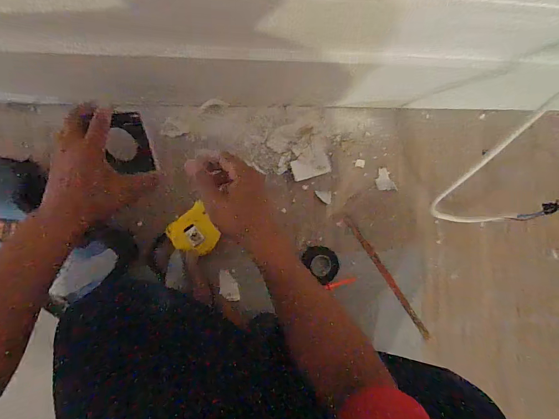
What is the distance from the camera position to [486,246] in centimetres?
69.3

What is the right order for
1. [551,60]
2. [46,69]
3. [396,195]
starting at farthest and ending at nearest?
[396,195], [46,69], [551,60]

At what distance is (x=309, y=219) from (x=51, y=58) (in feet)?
1.59

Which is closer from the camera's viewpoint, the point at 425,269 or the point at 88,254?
the point at 88,254

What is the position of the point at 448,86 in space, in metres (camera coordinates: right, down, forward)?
(0.281, -0.204, 0.523)

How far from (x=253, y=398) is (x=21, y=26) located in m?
0.63

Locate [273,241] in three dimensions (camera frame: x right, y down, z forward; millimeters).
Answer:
(-10, 57, 568)

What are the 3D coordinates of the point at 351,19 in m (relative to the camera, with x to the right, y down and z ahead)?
(0.082, -0.217, 0.361)

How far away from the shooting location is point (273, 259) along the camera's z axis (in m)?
0.56

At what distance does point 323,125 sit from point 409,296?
0.38 m

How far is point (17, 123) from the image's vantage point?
48.4cm

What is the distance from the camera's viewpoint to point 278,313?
0.55 meters

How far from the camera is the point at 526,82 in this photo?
0.44m

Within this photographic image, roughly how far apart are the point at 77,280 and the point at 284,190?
33.9 cm

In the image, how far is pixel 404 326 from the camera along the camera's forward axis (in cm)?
61.1

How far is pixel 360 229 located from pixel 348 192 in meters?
0.07

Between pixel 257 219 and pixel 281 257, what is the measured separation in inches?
3.22

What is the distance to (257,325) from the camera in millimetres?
533

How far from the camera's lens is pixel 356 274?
594 mm

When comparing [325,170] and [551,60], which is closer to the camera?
[551,60]

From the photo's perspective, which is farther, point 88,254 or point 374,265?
point 374,265

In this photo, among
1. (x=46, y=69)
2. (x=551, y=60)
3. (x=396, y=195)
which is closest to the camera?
(x=551, y=60)

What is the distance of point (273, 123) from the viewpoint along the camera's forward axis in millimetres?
570
